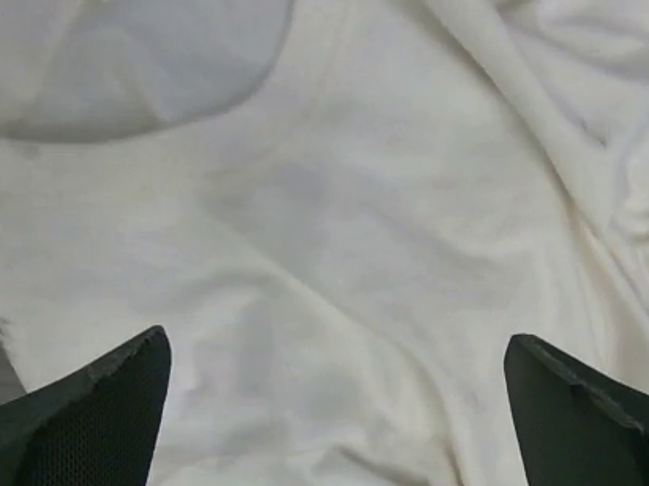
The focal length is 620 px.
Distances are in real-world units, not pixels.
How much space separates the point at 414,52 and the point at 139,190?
0.136 metres

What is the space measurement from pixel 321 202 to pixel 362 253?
0.107 feet

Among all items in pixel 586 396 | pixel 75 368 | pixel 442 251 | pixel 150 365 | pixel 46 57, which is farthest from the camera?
pixel 442 251

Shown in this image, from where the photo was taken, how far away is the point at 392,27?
279 millimetres

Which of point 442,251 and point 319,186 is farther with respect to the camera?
point 442,251

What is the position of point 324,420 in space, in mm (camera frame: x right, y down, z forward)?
(0, 89, 306)

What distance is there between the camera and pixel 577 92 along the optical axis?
320 mm

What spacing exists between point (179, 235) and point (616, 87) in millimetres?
242

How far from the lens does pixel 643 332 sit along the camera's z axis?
1.206ft

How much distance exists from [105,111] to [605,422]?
0.706ft

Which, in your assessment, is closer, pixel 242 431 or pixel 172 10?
pixel 172 10

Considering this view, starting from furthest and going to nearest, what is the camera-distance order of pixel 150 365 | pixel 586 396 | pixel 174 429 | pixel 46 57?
1. pixel 174 429
2. pixel 46 57
3. pixel 150 365
4. pixel 586 396

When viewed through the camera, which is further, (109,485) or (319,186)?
(319,186)

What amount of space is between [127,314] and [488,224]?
180 millimetres

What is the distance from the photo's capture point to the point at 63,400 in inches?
3.92

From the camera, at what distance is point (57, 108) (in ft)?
0.788

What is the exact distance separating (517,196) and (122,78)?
0.647 ft

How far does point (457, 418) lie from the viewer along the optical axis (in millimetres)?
334

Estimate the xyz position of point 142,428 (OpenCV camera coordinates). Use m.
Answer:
(-0.038, 0.039, 0.129)

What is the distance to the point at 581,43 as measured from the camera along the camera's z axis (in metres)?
0.317

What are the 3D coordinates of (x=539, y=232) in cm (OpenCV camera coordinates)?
(11.6, -0.6, 32.9)

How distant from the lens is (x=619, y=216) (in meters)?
0.348

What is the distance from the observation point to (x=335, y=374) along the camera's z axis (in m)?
0.303
